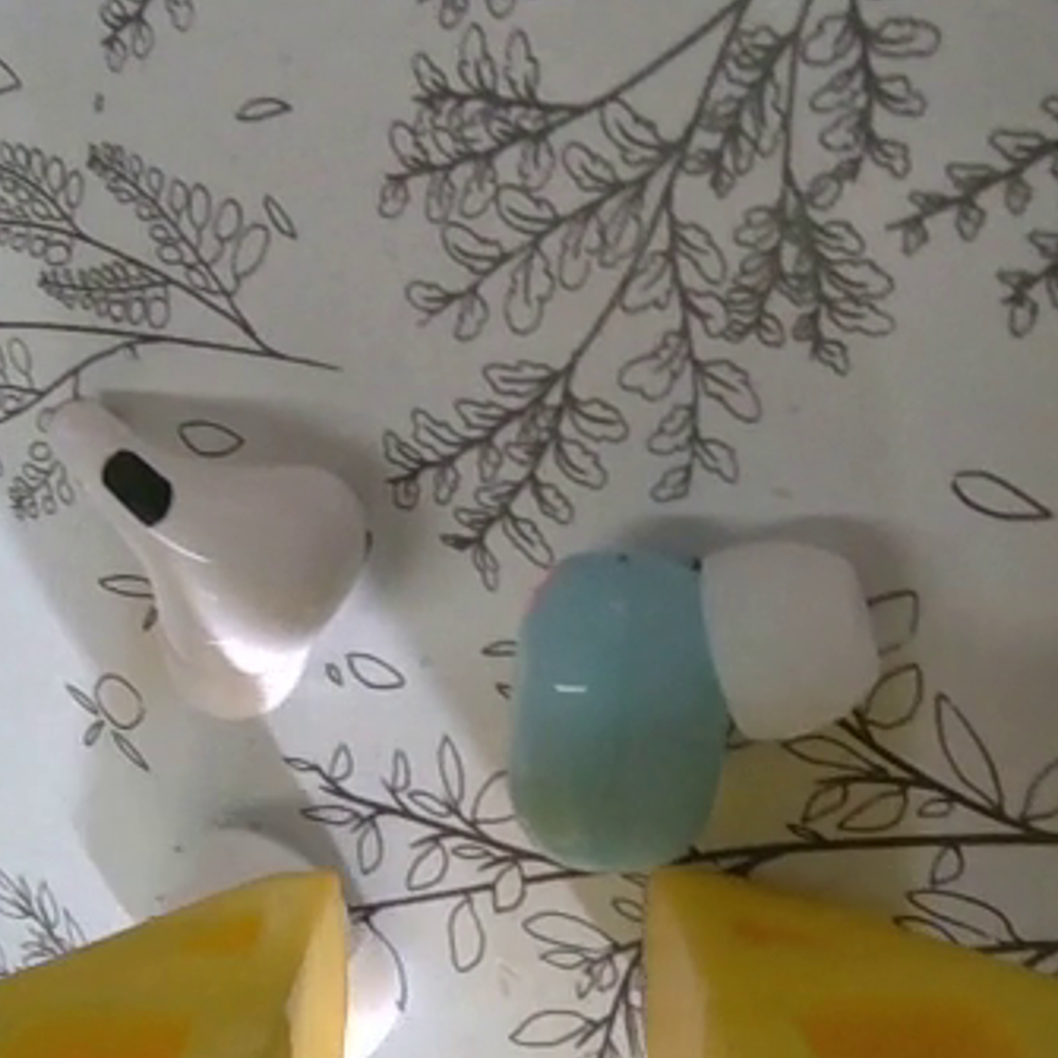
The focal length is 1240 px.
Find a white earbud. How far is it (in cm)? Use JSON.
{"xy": [219, 557], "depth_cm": 8.7}
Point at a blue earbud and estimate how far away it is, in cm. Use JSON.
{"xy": [636, 712], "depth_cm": 7.5}
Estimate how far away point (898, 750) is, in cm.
8.1
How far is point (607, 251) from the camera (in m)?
0.082
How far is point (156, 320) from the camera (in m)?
0.103
